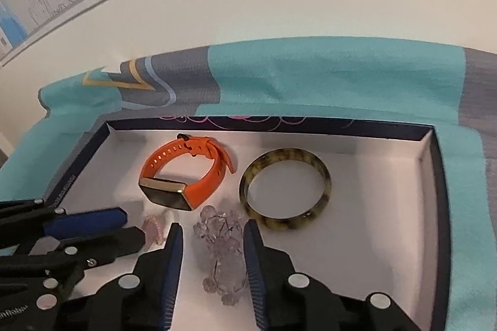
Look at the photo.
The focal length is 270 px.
Query: How wide do my fingers need to spread to hold the orange watch? Use a full sentence.
Result: A grasp on the orange watch requires a jaw opening of about 0.066 metres.
Query: From this vantage point, how far off is the orange watch? Use a full sentence.
Result: The range from the camera to the orange watch is 0.187 metres.
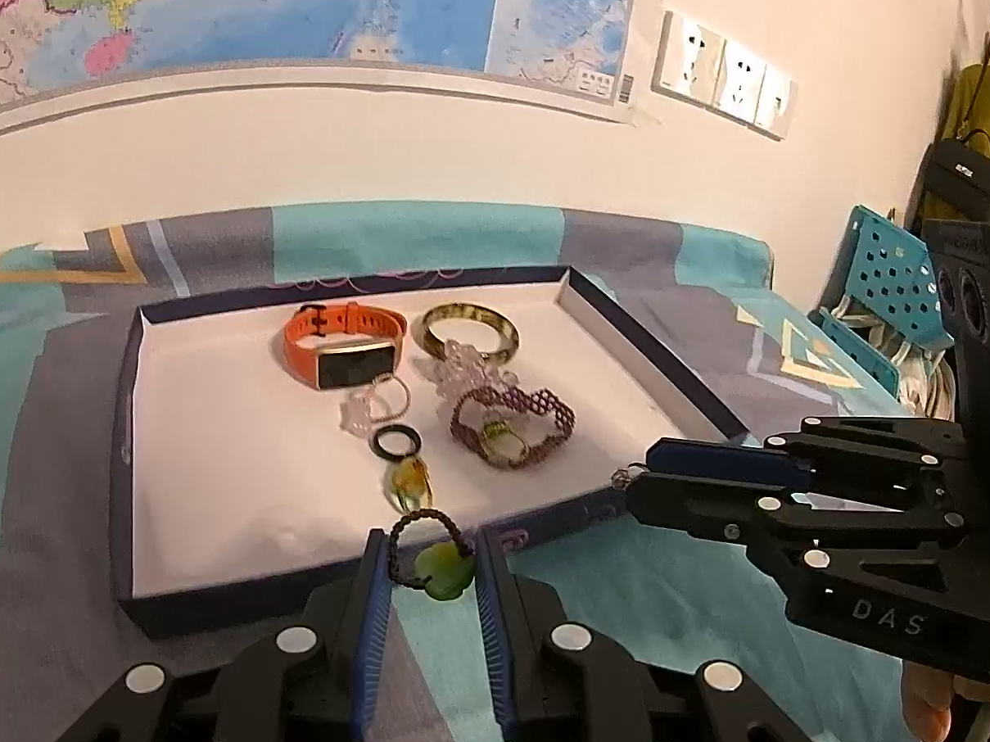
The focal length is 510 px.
Query: From this vantage point, how far off is the green bead seen at (449, 572)? Use a full sentence.
Result: The range from the camera to the green bead seen at (449, 572) is 0.118 metres.
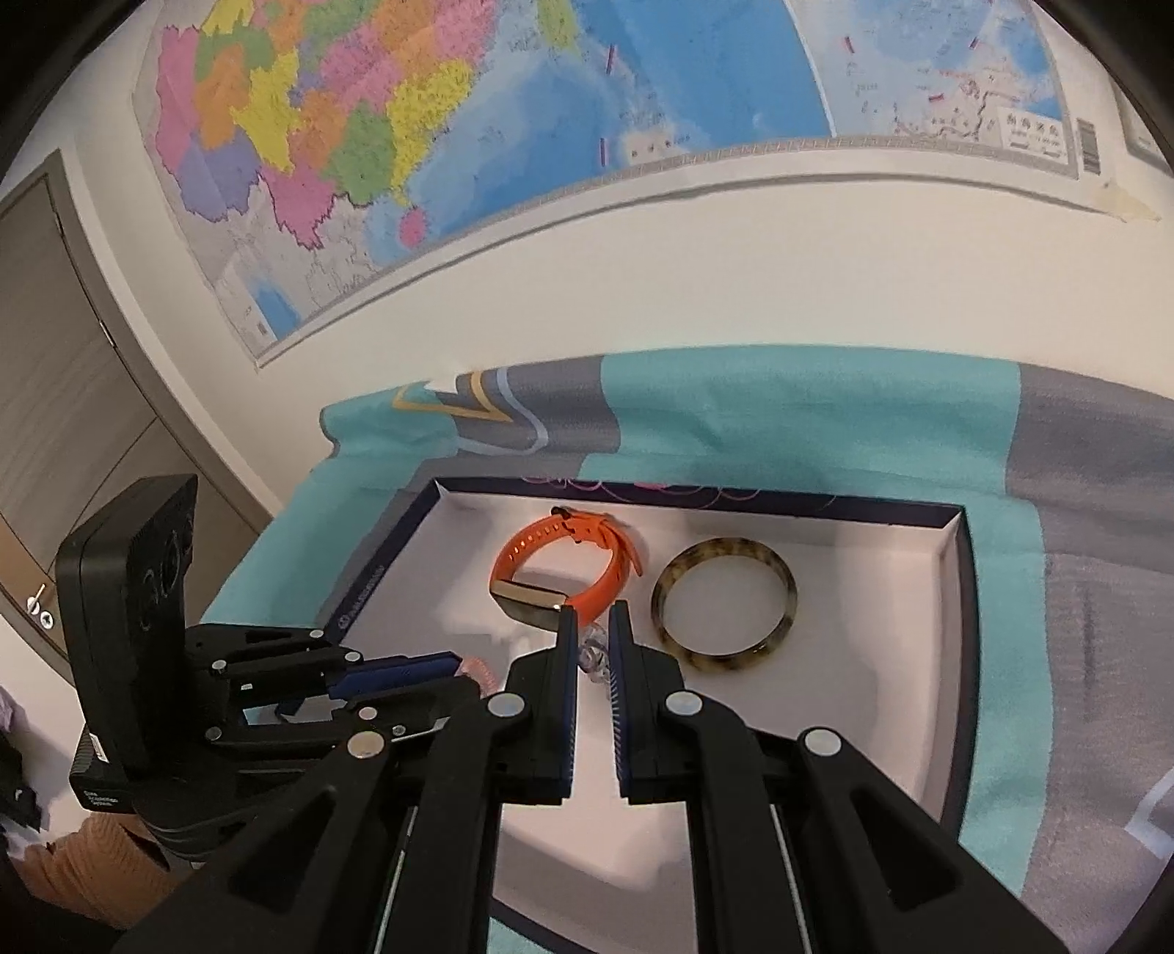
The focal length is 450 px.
Query: From this vantage point, how far off is the orange watch? Use a full sentence.
Result: The range from the camera to the orange watch is 0.191 metres.
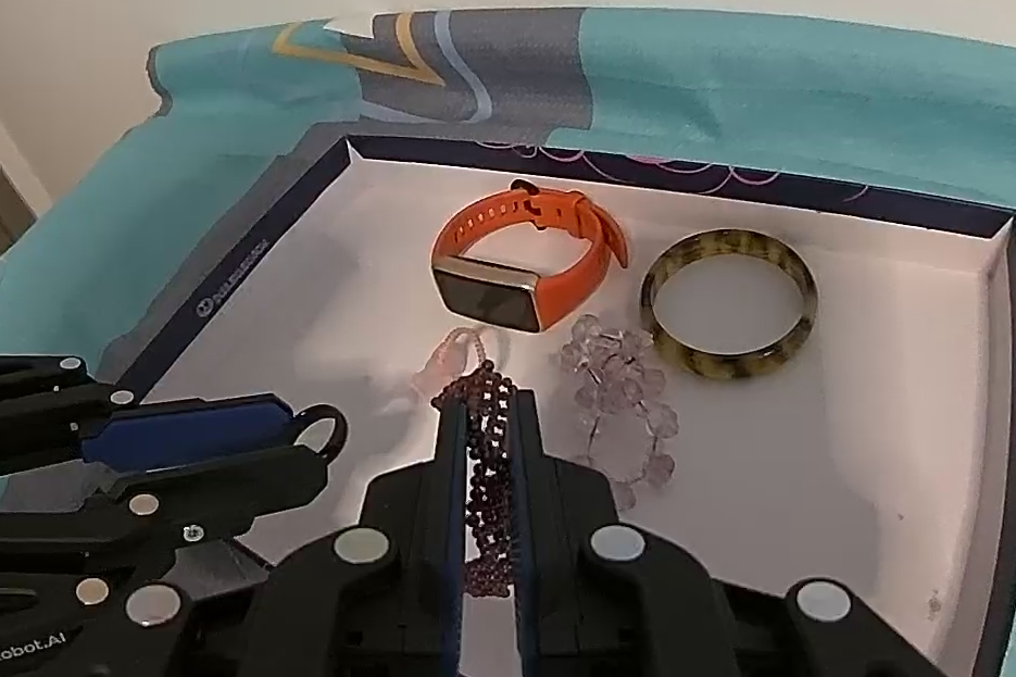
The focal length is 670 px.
Query: From this vantage point, how far off is the orange watch? Use a full sentence.
Result: The range from the camera to the orange watch is 0.230 metres.
